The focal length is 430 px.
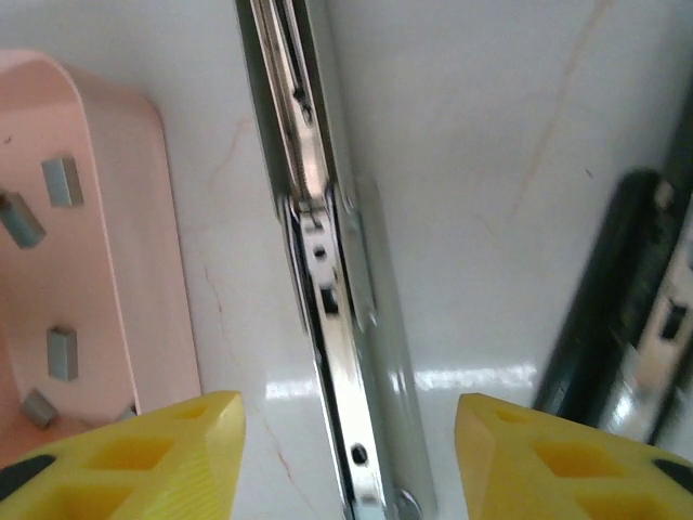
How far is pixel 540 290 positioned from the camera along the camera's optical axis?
0.14 metres

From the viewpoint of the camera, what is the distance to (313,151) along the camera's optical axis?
12.7cm

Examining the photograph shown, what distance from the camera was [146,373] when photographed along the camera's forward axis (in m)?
0.15

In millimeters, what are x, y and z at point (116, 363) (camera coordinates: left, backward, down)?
(109, -202, 50)

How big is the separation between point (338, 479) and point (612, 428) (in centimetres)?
8.7

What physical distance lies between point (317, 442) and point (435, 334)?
7.3 cm

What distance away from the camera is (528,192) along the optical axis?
5.39 inches

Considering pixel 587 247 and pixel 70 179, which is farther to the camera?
pixel 70 179

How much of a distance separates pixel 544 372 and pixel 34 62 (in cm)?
19.5

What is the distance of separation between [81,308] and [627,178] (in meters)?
0.23

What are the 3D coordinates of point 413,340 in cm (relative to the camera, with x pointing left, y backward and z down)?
(-2.6, -16.0, 3.0)

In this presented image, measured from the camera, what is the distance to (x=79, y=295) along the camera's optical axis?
20.0 cm

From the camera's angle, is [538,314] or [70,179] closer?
[538,314]

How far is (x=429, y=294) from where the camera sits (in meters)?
0.15

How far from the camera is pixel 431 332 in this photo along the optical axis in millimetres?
157

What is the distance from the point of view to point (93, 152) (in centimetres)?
12.9

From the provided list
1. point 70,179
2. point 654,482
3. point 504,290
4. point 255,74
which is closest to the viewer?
point 654,482

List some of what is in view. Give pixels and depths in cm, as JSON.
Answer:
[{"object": "silver magazine rail", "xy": [325, 271], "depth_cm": 13.3}]
